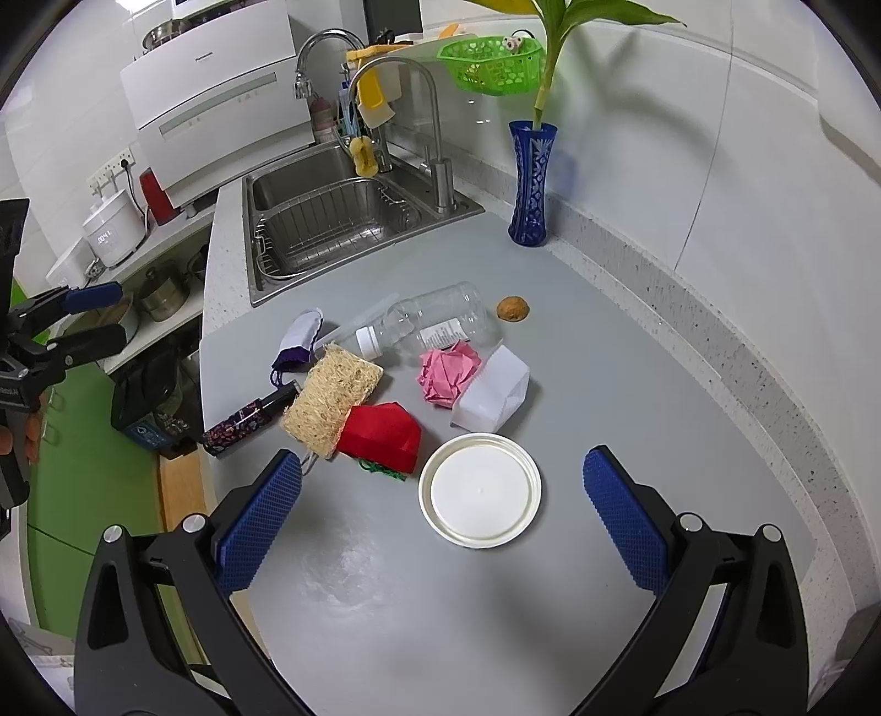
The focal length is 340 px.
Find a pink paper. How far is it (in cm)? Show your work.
Location: (447, 371)
Endpoints: (425, 398), (462, 341)
Size in pixels = √((462 - 425)² + (398 - 341)²) = 68 px
Physical size ≈ 6.1 cm
Depth = focal length × physical size / size in pixels = 340 × 6.1 / 68 = 30.5 cm
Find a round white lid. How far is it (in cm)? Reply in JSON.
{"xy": [482, 483], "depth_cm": 26.0}
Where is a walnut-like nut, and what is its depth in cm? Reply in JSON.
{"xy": [512, 309], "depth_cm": 36.7}
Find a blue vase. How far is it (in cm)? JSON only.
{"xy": [533, 145], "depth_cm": 33.6}
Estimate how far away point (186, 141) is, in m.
0.644
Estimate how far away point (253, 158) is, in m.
0.843
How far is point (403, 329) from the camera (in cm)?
37.4
